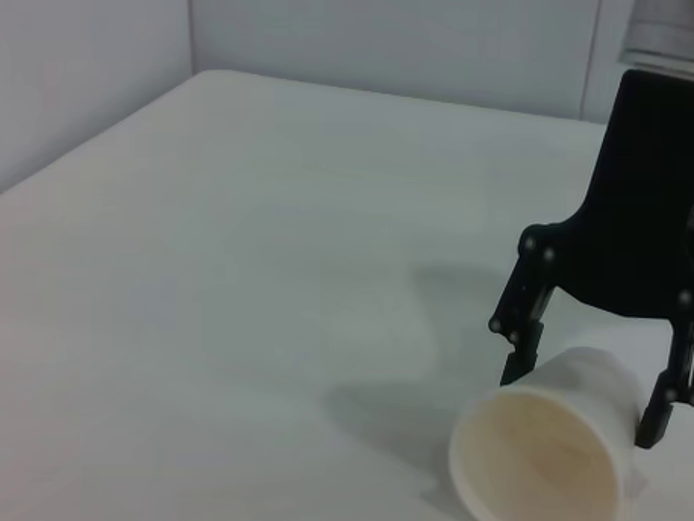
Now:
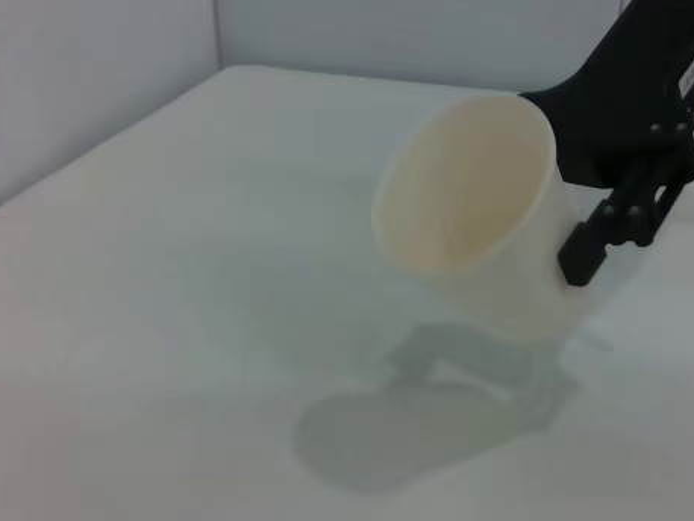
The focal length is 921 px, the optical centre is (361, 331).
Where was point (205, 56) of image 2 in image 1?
[179, 59]
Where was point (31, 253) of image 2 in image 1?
[3, 263]
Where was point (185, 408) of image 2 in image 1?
[163, 431]
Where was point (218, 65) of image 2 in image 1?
[193, 69]
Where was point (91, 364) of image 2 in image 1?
[67, 383]
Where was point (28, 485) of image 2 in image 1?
[3, 511]
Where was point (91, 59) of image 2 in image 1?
[66, 62]
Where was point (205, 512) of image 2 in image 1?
out of view
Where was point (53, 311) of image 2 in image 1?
[27, 325]
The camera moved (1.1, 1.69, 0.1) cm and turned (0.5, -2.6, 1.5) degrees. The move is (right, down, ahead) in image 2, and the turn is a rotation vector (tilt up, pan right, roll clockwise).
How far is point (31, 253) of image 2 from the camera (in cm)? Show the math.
Match in image 1: (3, 263)
Lens distortion: small
With the camera's turn undone = (3, 263) rotated by (-0.5, 2.6, -1.5) degrees = (49, 281)
Disparity in y = 281 - 253 = 28 px
Pixels from centre = 281 - 331 = -50 px
Depth = (focal length · move down - pixels from centre · move ahead) / disparity = (921 · 1.69 - (-50) · 0.1) / 28 = (1556.49 - (-5)) / 28 = 1561.49 / 28 = 55.8 cm
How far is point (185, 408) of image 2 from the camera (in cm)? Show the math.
Match in image 1: (163, 431)
Lens distortion: small
With the camera's turn undone = (163, 431) rotated by (-0.5, 2.6, -1.5) degrees = (209, 443)
Disparity in y = 443 - 408 = 35 px
Pixels from centre = 443 - 331 = 112 px
Depth = (focal length · move down - pixels from centre · move ahead) / disparity = (921 · 1.69 - 112 · 0.1) / 35 = (1556.49 - 11.2) / 35 = 1545.29 / 35 = 44.2 cm
